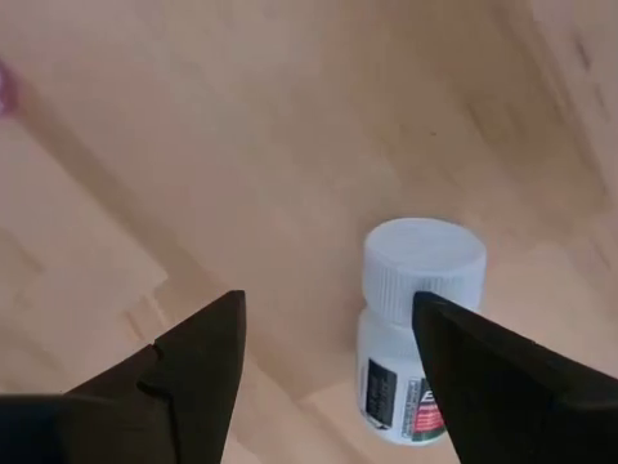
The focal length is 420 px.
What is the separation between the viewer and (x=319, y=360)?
0.170 metres

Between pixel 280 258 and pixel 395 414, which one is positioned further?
pixel 280 258

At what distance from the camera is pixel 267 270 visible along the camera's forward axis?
153 mm

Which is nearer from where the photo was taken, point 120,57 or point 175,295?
point 120,57

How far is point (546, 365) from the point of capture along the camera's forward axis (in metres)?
0.067

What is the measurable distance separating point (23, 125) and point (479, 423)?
6.39 inches

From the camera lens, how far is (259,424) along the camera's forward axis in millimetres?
196

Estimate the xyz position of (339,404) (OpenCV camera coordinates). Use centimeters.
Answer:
(1.3, 7.5, 18.1)

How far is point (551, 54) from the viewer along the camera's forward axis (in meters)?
0.108

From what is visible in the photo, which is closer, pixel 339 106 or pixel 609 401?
pixel 609 401

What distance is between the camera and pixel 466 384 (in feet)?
0.264

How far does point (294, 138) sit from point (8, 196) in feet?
0.382

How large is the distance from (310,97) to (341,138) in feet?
0.050

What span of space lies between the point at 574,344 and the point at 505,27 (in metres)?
0.109

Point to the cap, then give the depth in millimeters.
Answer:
(421,264), 111 millimeters

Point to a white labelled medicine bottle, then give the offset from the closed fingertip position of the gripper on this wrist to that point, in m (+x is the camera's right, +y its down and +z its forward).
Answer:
(408, 338), offset (0.021, 0.010, 0.007)

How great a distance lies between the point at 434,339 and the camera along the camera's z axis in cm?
9.4

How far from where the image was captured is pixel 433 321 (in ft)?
0.307

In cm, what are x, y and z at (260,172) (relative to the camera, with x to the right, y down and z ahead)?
(-1.6, -1.9, 13.5)
